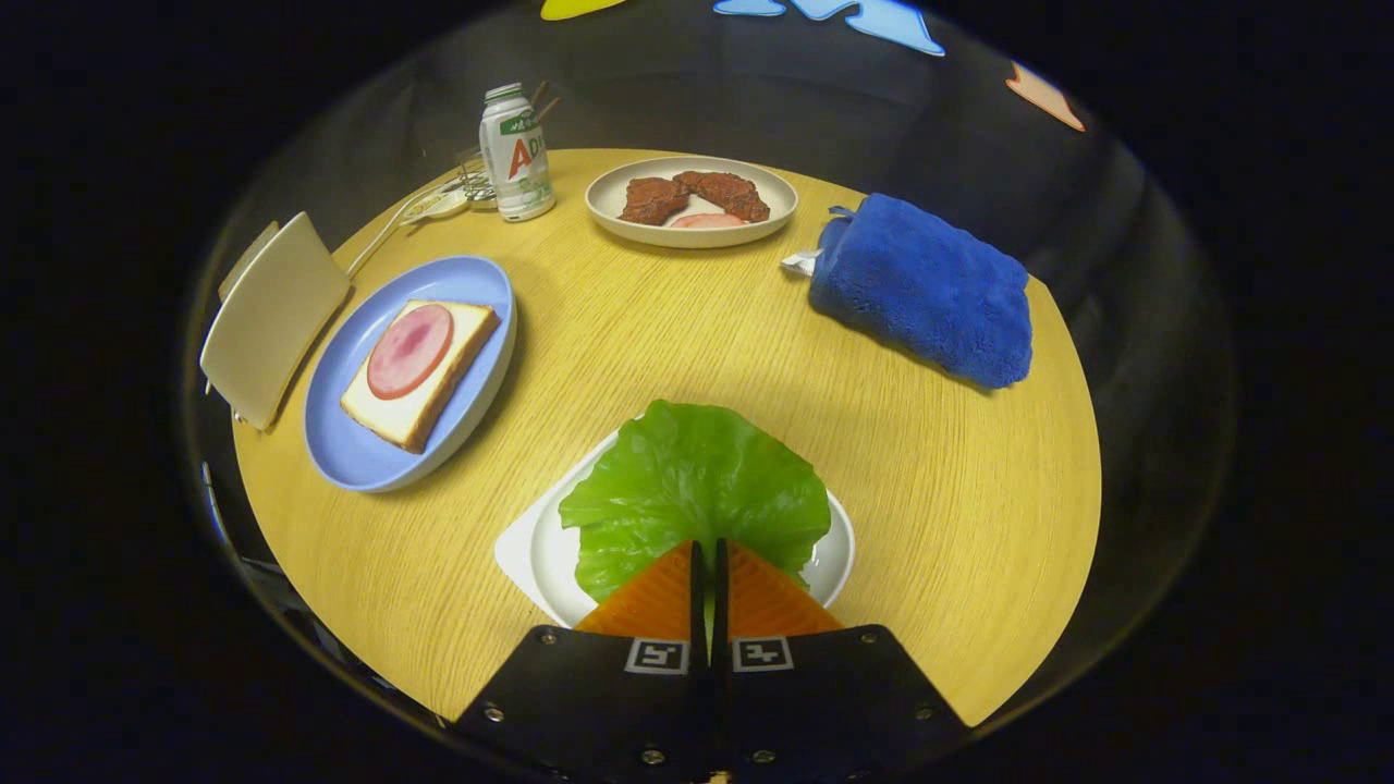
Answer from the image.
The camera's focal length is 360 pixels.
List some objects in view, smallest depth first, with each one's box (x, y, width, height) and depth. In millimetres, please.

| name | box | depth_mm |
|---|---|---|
| white plate | [494, 431, 361, 197] | 141 |
| blue towel | [809, 194, 222, 195] | 194 |
| brown meat patty | [620, 177, 70, 48] | 275 |
| brown meat patty | [673, 171, 97, 51] | 292 |
| white plate | [586, 156, 212, 92] | 296 |

